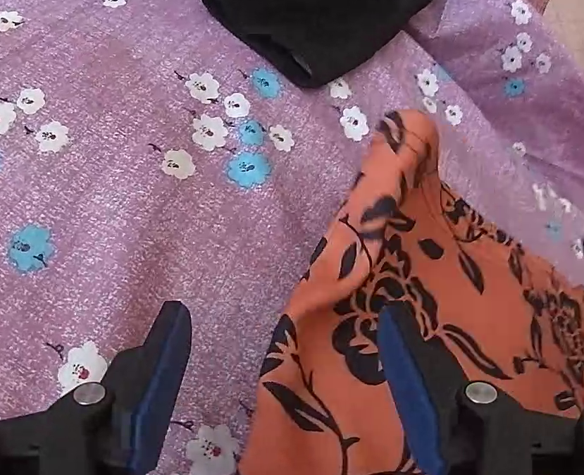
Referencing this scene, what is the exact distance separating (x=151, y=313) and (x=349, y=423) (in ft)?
0.301

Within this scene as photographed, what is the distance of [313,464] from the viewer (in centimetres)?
13.9

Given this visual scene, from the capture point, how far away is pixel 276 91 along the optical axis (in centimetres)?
28.4

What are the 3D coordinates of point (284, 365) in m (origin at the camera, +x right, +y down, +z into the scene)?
(-0.002, 0.046, 0.151)

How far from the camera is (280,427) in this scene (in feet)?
0.458

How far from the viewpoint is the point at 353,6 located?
0.328 m

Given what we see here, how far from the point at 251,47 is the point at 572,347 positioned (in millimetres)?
322

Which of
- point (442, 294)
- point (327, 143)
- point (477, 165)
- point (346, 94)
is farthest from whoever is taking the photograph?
point (477, 165)

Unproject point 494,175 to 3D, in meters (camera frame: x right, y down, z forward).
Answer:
(0.184, -0.053, 0.359)

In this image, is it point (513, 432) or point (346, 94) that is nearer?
point (513, 432)

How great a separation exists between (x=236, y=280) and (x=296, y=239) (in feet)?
0.148

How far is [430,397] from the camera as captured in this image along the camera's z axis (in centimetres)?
8.1

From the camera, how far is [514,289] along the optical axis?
0.249 metres

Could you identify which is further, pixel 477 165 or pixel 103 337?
pixel 477 165

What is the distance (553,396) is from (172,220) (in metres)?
0.241

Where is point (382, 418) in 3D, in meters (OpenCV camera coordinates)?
(0.036, 0.073, 0.161)

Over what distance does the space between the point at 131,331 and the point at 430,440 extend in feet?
0.419

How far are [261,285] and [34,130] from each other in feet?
0.461

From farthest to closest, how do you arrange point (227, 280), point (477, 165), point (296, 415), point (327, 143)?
point (477, 165), point (327, 143), point (227, 280), point (296, 415)

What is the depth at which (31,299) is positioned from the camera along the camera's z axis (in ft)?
0.501

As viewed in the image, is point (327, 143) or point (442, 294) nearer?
point (442, 294)

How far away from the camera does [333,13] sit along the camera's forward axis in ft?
1.050

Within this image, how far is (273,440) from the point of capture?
0.137m
